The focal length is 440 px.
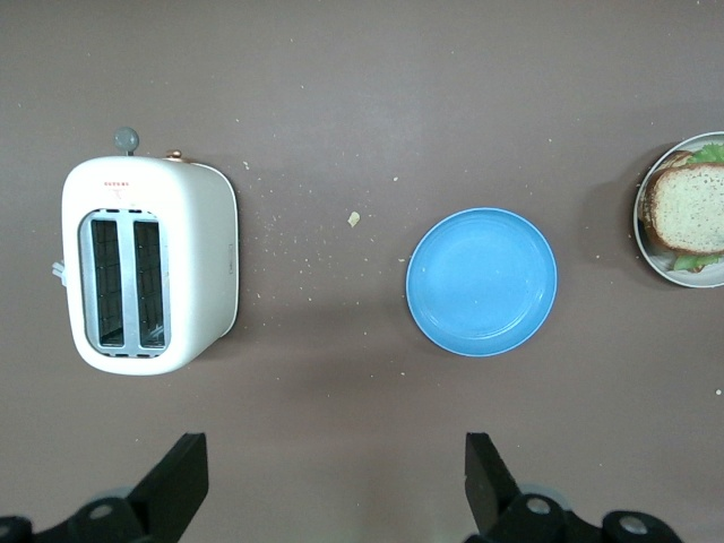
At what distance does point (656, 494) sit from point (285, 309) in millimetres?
619

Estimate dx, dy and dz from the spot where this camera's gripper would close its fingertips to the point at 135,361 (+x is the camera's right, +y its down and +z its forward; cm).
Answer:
(-22.4, 2.4, 27.8)

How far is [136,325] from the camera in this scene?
0.442 m

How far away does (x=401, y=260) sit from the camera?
23.36 inches

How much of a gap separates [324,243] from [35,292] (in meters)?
0.405

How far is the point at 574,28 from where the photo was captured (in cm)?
54.3

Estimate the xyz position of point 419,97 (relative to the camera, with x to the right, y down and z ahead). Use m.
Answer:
(0.068, -0.228, 0.557)

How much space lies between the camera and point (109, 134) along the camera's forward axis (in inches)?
22.21

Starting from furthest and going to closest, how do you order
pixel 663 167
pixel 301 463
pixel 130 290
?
pixel 301 463 → pixel 663 167 → pixel 130 290

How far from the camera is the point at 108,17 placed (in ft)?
1.772

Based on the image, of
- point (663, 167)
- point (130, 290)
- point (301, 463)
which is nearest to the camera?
point (130, 290)

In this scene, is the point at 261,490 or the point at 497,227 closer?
the point at 497,227

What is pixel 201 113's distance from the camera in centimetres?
56.0

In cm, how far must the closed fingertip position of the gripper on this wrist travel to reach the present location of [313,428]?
50.1

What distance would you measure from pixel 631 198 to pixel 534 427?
0.346 meters

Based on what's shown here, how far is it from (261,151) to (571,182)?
0.409 m

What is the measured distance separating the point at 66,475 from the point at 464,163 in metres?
0.730

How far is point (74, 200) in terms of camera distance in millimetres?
418

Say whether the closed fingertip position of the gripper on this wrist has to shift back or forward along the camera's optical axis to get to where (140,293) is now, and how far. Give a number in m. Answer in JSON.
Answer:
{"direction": "forward", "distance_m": 0.281}

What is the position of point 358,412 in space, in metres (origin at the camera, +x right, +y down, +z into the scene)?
(-0.011, 0.196, 0.631)

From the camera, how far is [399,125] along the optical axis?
1.847ft

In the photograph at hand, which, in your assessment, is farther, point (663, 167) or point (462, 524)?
point (462, 524)

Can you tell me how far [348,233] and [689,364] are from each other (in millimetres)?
518

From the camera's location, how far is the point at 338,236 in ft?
1.928

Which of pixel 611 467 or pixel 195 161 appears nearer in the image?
pixel 195 161

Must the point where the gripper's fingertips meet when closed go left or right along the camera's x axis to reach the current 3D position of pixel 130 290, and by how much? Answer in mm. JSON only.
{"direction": "left", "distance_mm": 225}

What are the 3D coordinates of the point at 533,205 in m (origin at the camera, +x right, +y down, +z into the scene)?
(0.223, -0.094, 0.581)
